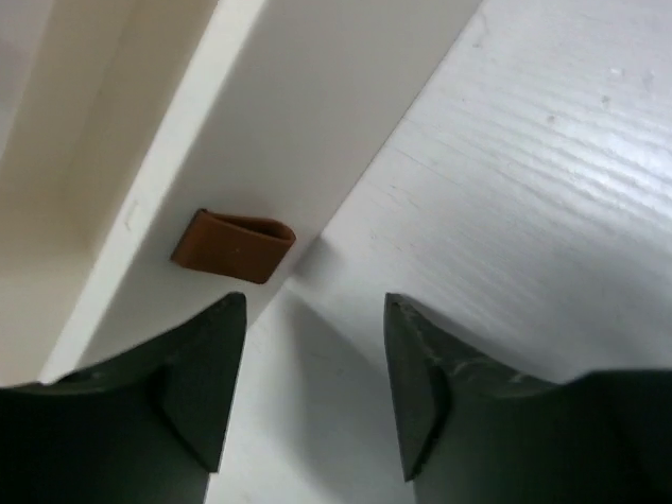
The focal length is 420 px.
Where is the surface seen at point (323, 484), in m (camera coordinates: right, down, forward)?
(-0.005, 0.096, 0.170)

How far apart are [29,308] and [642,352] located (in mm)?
250

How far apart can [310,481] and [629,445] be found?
6.51 inches

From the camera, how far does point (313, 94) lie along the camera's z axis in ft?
0.39

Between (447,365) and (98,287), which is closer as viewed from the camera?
(447,365)

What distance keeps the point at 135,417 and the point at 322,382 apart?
0.11 metres

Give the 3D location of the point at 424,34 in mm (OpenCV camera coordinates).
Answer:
(27, -68, 130)

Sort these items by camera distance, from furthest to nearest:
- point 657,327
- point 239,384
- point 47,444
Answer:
point 239,384 → point 657,327 → point 47,444

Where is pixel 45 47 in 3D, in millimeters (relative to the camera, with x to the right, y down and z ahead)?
(-119, -84, 167)

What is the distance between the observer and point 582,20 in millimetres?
121

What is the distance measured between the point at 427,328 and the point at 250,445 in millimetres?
128

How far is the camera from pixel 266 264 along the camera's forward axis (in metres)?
0.14

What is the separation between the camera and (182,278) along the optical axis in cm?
13.6

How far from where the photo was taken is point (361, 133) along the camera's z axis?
14.3 cm

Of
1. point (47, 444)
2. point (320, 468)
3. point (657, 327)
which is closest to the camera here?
point (47, 444)

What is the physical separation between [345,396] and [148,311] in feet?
0.26

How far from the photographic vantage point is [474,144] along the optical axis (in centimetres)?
13.7

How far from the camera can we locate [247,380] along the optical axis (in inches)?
7.62

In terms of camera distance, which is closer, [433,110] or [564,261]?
[564,261]

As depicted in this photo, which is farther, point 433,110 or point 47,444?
point 433,110

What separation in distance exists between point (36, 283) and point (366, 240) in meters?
0.18

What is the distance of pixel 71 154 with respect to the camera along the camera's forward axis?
213 millimetres

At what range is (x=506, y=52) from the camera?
0.13 metres
